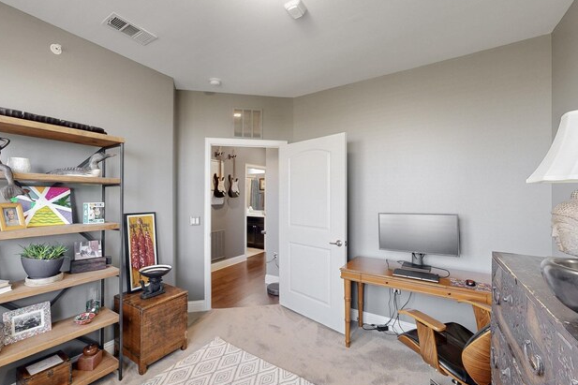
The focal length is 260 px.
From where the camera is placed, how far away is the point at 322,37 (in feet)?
6.89

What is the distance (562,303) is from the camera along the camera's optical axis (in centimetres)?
60

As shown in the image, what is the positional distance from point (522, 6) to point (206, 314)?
13.0 ft

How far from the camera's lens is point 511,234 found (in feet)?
7.03

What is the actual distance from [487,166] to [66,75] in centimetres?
361

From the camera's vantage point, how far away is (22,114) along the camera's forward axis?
1626 mm

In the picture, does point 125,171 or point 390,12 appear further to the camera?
point 125,171

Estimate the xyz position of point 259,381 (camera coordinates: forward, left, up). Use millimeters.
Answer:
(1945, 218, -1437)

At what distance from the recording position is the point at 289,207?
124 inches

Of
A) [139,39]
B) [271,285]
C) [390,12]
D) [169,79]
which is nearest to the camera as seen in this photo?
[390,12]

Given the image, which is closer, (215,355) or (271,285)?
(215,355)

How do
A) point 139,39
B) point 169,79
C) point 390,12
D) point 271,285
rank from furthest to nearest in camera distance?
point 271,285
point 169,79
point 139,39
point 390,12

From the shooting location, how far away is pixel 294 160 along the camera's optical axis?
122 inches

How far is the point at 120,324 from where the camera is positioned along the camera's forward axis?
199 cm

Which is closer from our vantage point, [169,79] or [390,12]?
[390,12]

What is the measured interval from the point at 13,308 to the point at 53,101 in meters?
1.52

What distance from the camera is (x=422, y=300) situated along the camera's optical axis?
253 cm

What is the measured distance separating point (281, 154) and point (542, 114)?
247 centimetres

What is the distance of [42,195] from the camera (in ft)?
6.19

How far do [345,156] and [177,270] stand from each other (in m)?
2.33

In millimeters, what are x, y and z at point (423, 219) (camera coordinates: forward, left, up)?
(2322, -1234, -249)

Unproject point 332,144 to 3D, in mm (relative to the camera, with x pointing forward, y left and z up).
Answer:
(2702, -457, 503)

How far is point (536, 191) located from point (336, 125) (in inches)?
77.3
